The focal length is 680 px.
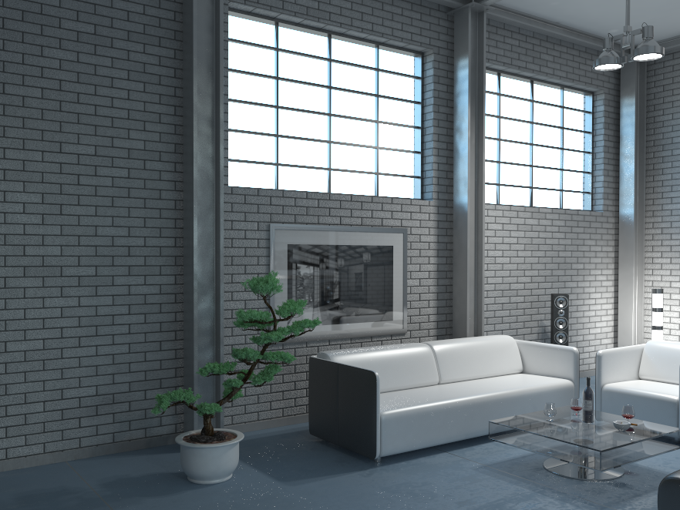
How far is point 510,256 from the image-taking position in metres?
7.41

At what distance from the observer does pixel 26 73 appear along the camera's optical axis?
470 centimetres

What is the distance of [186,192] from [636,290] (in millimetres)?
5869

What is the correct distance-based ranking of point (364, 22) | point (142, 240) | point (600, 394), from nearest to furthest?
1. point (142, 240)
2. point (600, 394)
3. point (364, 22)

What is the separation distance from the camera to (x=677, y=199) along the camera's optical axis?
8.09 meters

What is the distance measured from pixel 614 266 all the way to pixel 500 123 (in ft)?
8.05

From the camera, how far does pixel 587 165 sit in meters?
8.49

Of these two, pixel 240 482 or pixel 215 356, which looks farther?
pixel 215 356

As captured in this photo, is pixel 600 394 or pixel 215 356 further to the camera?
pixel 600 394

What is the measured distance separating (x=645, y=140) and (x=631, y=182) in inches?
22.9

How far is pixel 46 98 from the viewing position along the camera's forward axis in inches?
188

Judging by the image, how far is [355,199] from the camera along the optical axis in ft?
20.5

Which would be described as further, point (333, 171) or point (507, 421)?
point (333, 171)

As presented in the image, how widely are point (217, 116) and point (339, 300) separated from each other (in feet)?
6.40

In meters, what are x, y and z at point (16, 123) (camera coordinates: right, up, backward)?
(-2.17, 0.88, -4.66)

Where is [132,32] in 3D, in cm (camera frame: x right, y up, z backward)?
(-153, 164, -510)

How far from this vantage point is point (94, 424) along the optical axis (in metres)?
4.94

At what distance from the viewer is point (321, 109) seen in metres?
6.26

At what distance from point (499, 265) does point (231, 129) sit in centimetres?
326

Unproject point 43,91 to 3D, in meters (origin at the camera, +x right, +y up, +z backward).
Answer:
(-2.03, 1.12, -4.76)

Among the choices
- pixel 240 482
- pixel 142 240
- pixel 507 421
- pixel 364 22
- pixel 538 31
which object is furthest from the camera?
pixel 538 31

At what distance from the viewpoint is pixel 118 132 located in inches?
198

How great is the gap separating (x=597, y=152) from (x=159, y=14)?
5.59m
